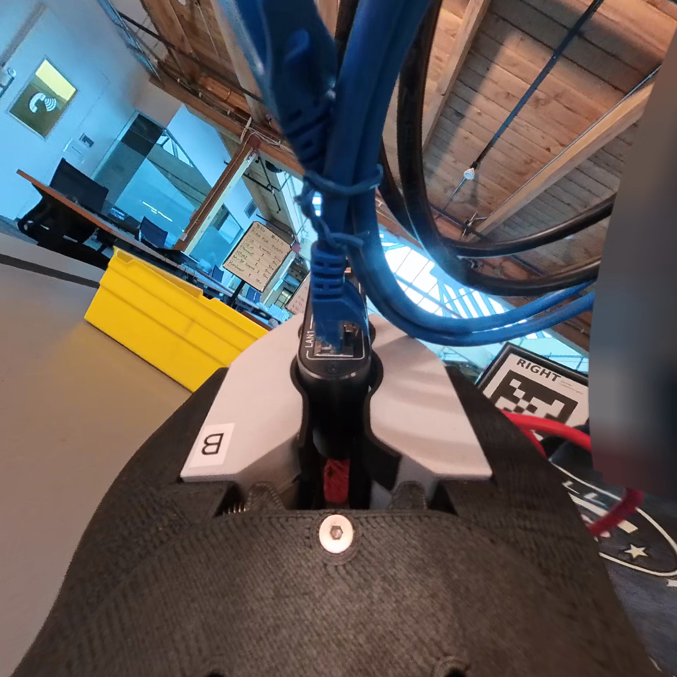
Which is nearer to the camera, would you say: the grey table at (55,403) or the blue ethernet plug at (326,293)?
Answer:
The blue ethernet plug.
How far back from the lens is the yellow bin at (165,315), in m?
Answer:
0.353 m.
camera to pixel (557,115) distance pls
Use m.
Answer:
2.329 m.
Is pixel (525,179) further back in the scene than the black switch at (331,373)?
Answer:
Yes.
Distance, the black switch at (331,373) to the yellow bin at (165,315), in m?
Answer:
0.345 m.
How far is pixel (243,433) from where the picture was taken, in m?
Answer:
0.072 m.
